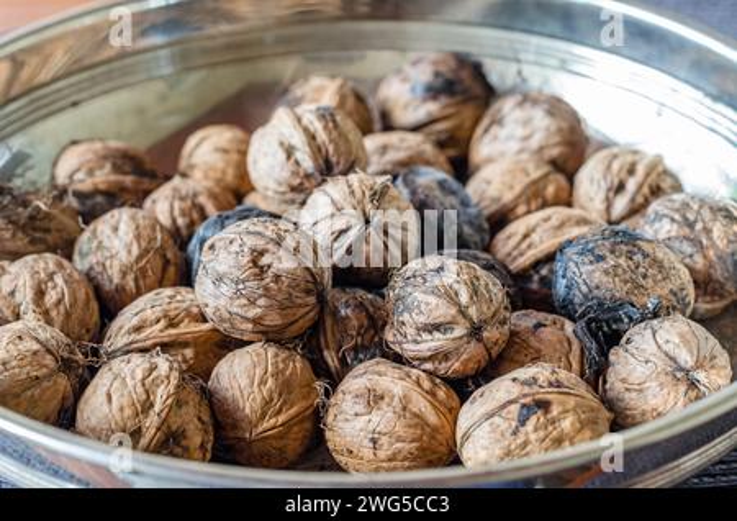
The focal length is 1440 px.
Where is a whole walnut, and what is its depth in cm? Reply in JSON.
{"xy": [528, 416], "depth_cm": 37.7}
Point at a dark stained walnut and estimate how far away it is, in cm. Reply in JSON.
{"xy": [390, 420], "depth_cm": 39.2}
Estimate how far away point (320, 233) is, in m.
0.431
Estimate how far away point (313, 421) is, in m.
0.413
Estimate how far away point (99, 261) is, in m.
0.454
